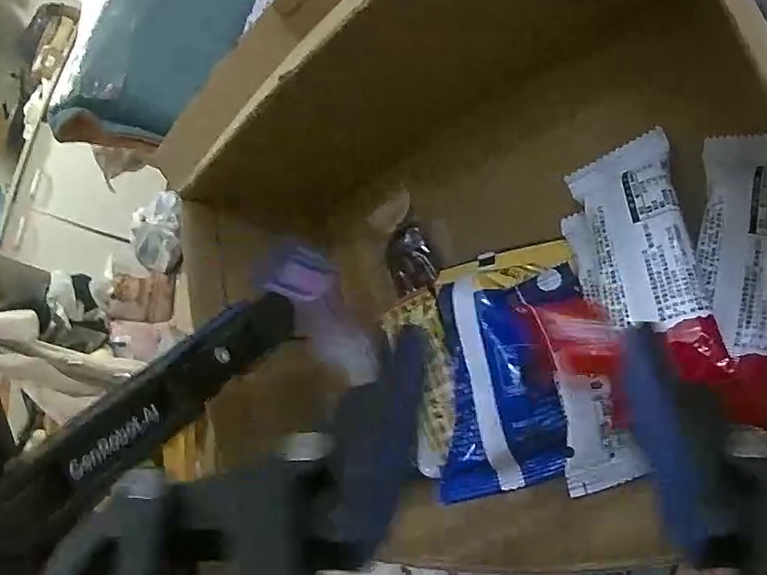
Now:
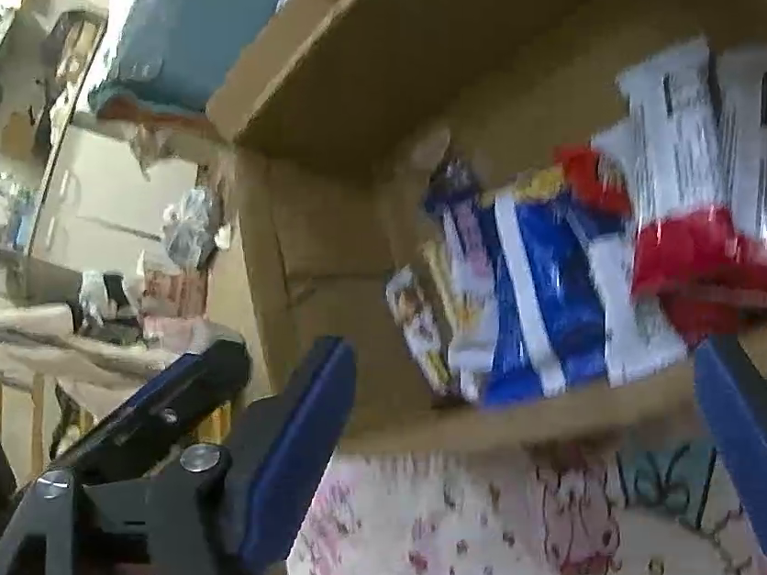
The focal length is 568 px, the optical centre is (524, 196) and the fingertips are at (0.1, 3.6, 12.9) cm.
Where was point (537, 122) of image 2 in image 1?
[505, 192]
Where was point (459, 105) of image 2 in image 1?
[424, 158]
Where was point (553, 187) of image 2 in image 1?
[518, 274]
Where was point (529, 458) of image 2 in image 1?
[486, 549]
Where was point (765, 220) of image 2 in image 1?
[747, 334]
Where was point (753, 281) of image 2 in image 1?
[729, 397]
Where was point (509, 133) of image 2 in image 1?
[475, 199]
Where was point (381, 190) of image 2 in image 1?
[336, 250]
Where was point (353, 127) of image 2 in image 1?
[309, 182]
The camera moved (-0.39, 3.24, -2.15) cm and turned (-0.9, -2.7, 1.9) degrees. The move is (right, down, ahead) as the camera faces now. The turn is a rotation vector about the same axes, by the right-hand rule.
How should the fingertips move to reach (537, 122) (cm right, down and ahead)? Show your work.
Same point in image 1: (505, 192)
Lens distortion: small
Without the rotation = (505, 192) rotated by (0.9, 2.7, -1.9) degrees = (531, 183)
Shift in y = 183 - 122 = 61 px
Pixels from centre = 183 - 196 = -13 px
Depth = (focal length × move down - pixels from centre × move ahead) / shift = (568 × 3.24 - (-13) × (-2.15)) / 61 = (1840.32 - 27.95) / 61 = 1812.37 / 61 = 29.7 cm
Right of the camera = (x - centre x) × depth / focal length = (537 - 524) × 29.7 / 568 = 0.7 cm
Down from the camera = (y - centre y) × depth / focal length = (122 - 196) × 29.7 / 568 = -3.9 cm
From the fingertips = (right, down, depth) - fingertips = (0.7, -3.9, 29.7) - (0.1, 3.6, 12.9) = (0.6, -7.5, 16.8) cm
Between the fingers? no
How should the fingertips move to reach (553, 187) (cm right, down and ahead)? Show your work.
Same point in image 1: (518, 274)
Lens distortion: small
Without the rotation = (518, 274) rotated by (0.9, 2.7, -1.9) degrees = (547, 265)
Shift in y = 265 - 187 = 78 px
Pixels from centre = 265 - 196 = 69 px
Depth = (focal length × move down - pixels from centre × move ahead) / shift = (568 × 3.24 - 69 × (-2.15)) / 78 = (1840.32 - (-148.35)) / 78 = 1988.67 / 78 = 25.5 cm
Right of the camera = (x - centre x) × depth / focal length = (553 - 524) × 25.5 / 568 = 1.3 cm
Down from the camera = (y - centre y) × depth / focal length = (187 - 196) × 25.5 / 568 = -0.4 cm
From the fingertips = (right, down, depth) - fingertips = (1.3, -0.4, 25.5) - (0.1, 3.6, 12.9) = (1.2, -4.0, 12.6) cm
Between the fingers? no
